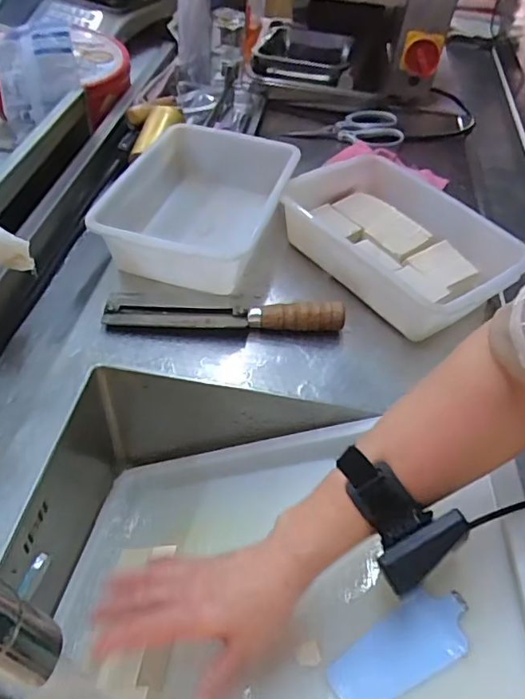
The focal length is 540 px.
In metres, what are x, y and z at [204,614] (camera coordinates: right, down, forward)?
(-0.041, 0.189, 0.387)

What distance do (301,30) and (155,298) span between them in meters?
0.889

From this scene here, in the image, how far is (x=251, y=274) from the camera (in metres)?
0.695

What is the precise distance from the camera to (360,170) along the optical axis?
2.489ft

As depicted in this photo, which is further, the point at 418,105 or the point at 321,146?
the point at 418,105

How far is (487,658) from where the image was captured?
0.376m

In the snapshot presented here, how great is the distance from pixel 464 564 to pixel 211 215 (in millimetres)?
550

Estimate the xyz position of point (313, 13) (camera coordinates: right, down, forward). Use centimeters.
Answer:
(11.0, -73.1, 117.7)

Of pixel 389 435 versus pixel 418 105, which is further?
pixel 418 105

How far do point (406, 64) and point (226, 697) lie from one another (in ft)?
3.342

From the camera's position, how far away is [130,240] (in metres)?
0.595

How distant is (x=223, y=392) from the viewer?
57.1 centimetres

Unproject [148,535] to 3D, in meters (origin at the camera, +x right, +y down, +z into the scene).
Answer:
(-0.127, 0.208, 0.606)

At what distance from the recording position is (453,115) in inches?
44.01

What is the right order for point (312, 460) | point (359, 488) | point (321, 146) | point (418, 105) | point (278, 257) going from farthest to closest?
point (418, 105)
point (321, 146)
point (278, 257)
point (312, 460)
point (359, 488)

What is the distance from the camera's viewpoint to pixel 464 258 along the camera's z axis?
2.220ft

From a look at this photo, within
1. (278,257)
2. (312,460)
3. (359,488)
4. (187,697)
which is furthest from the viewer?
(278,257)

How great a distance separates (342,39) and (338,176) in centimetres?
58.5

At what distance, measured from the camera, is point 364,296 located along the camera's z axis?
0.644 metres

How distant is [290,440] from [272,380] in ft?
0.231

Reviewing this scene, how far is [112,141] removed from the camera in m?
0.782

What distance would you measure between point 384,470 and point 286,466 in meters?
0.216
